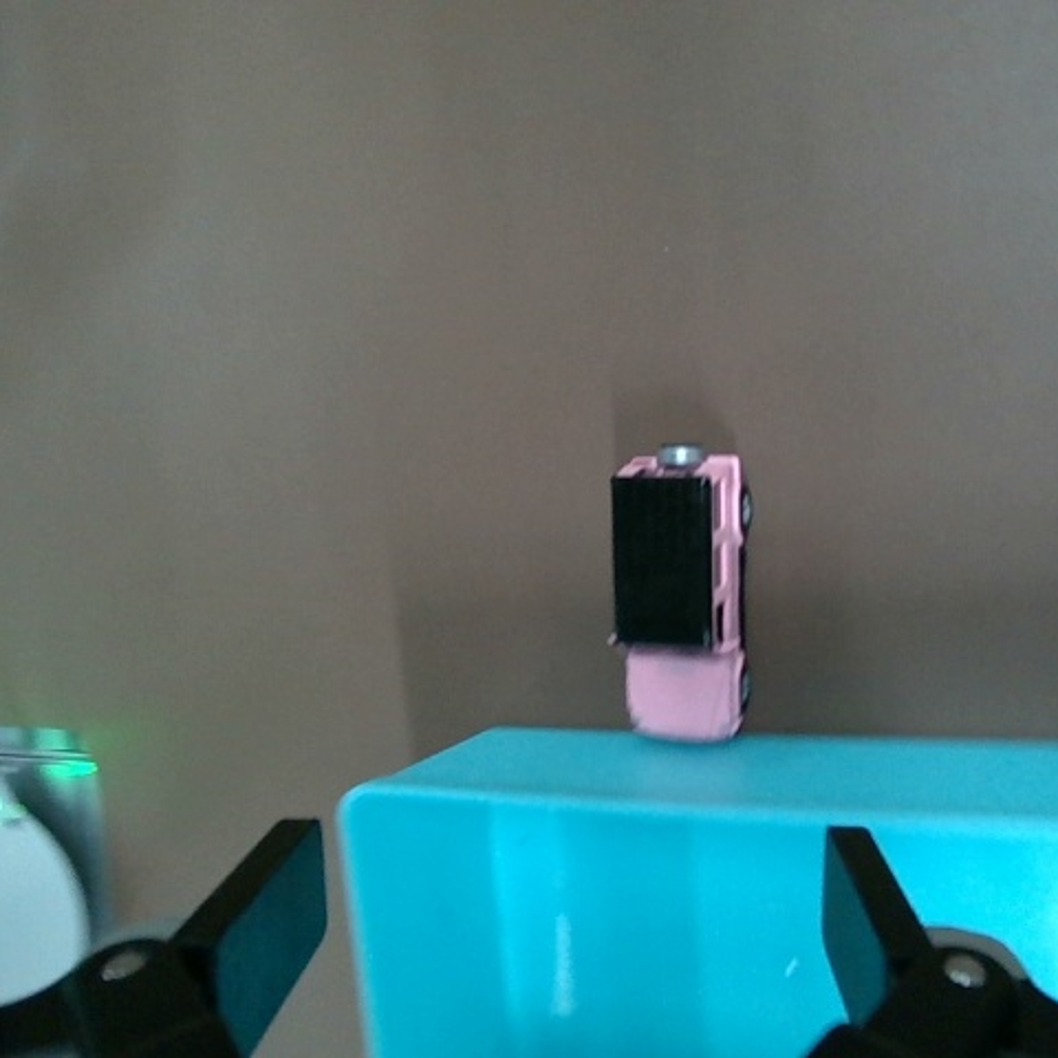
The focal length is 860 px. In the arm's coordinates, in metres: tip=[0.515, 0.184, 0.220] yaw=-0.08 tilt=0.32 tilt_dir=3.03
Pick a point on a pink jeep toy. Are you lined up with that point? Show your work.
Pink jeep toy: at (684, 512)
Spot straight below the gripper: (767, 614)
Gap right in the image ≈ -0.027 m
Gap up in the image ≈ 0.048 m
Image right, in the arm's axes = (cos(yaw), sin(yaw)) = (cos(-0.08), sin(-0.08)) = (0.997, -0.080)
Image up, in the arm's axes = (-sin(yaw), cos(yaw)) = (0.080, 0.997)
Move = gap right × image right + gap up × image up = -0.027 × (0.997, -0.080) + 0.048 × (0.080, 0.997) = (-0.023, 0.050) m
New position = tip + move = (0.515, 0.184) + (-0.023, 0.050) = (0.492, 0.234) m
Length of the move = √((-0.023)² + 0.050²) = 0.055 m
Lined up (within 0.02 m)? 0.055 ≥ 0.02, so no
